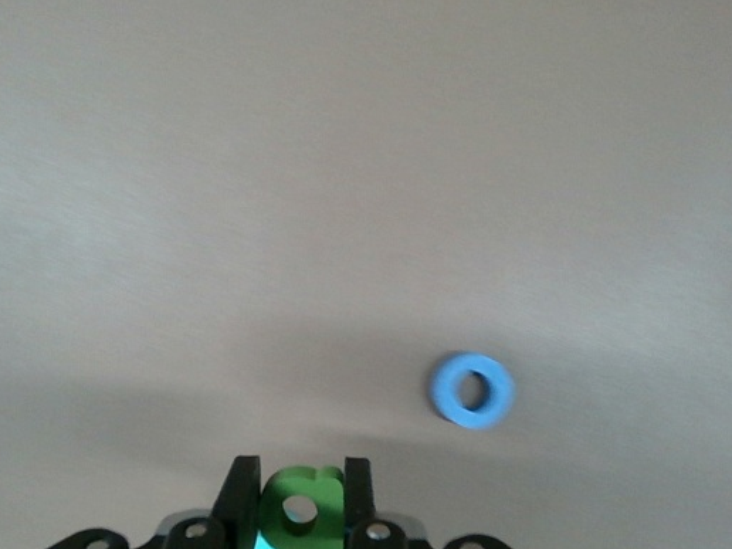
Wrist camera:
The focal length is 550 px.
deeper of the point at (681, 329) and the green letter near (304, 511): the point at (681, 329)
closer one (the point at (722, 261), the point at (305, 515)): the point at (305, 515)
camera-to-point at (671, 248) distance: 27 centimetres
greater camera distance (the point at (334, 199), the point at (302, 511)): the point at (334, 199)
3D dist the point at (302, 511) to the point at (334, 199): 13 centimetres
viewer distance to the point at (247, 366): 23 centimetres
